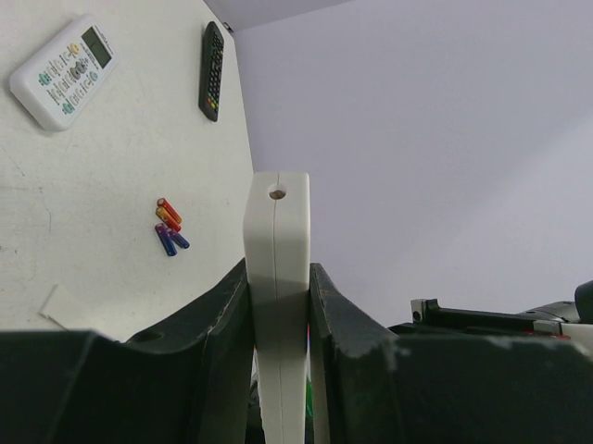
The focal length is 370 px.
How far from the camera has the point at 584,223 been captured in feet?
2.37

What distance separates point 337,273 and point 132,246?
0.53 metres

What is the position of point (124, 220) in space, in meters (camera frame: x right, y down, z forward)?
(-0.175, -0.006, 0.372)

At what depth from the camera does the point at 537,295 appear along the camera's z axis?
29.27 inches

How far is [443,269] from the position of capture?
0.78 meters

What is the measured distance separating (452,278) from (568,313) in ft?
1.85

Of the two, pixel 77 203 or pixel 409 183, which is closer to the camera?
pixel 77 203

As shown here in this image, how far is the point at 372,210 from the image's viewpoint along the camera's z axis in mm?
811

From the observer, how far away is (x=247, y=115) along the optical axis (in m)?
0.87

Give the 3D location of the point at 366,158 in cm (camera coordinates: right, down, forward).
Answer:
(16.0, -15.1, 81.1)

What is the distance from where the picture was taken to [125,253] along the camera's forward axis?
0.37m

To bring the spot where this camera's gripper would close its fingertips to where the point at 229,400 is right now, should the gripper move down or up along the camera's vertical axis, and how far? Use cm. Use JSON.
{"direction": "down", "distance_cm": 2.6}

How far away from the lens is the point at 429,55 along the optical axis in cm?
77.9

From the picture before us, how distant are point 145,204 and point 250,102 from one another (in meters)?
0.53

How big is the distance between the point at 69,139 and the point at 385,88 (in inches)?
26.26

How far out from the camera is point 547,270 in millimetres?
739

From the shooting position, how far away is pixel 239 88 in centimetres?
81.6

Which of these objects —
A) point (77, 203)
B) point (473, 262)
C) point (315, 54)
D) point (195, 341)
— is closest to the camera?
point (195, 341)

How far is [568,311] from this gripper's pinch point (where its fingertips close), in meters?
0.21

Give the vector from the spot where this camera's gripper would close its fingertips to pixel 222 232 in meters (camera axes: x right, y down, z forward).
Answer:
(-0.116, -0.006, 0.464)

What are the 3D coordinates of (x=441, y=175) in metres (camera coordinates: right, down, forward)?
(0.315, -0.109, 0.779)

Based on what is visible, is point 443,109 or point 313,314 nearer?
point 313,314

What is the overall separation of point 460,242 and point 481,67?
37.1cm

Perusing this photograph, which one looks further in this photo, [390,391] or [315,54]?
[315,54]

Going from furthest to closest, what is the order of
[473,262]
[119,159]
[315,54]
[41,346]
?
[315,54] → [473,262] → [119,159] → [41,346]

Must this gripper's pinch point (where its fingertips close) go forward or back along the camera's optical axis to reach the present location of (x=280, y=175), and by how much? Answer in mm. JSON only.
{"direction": "back", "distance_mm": 26}

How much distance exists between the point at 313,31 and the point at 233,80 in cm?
22.3
